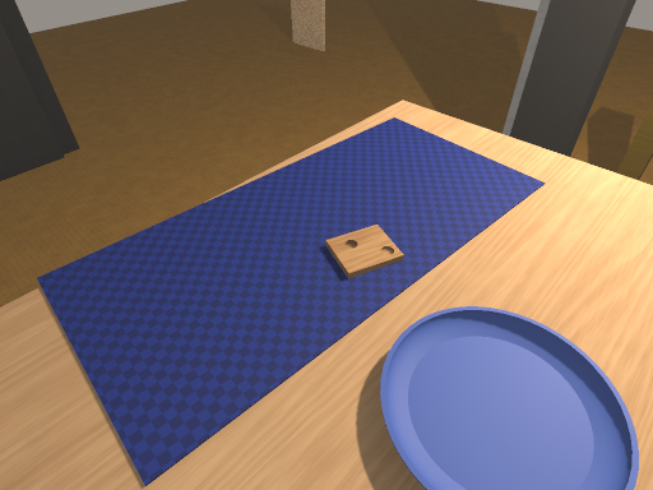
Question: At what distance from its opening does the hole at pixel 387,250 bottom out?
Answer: Around 4 millimeters.

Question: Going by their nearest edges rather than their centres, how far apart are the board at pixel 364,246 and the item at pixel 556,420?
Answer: Around 98 millimeters.

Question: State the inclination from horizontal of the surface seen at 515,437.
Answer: Around 0 deg.

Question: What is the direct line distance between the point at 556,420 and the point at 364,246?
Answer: Around 272 millimeters.

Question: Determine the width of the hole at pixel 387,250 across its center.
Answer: Around 17 millimeters.

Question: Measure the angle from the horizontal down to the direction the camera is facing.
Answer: Around 42 deg.

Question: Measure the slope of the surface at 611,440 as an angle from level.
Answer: Around 27 deg.

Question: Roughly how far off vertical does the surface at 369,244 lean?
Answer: Around 90 deg.

